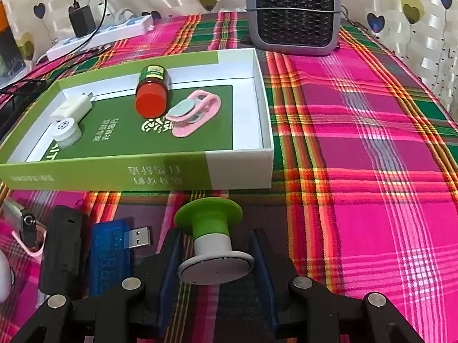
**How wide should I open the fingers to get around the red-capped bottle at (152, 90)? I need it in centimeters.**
The estimated width of the red-capped bottle at (152, 90) is 2.9 centimeters.

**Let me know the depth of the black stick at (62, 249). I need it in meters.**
From where the picture was taken, the black stick at (62, 249) is about 0.118 meters away.

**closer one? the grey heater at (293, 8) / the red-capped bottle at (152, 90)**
Depth-wise, of the grey heater at (293, 8) and the red-capped bottle at (152, 90), the nearer is the red-capped bottle.

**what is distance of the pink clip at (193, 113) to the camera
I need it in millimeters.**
From the lens, the pink clip at (193, 113) is about 190 millimeters away.

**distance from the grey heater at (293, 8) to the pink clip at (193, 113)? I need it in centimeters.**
The distance of the grey heater at (293, 8) from the pink clip at (193, 113) is about 18.4 centimeters.

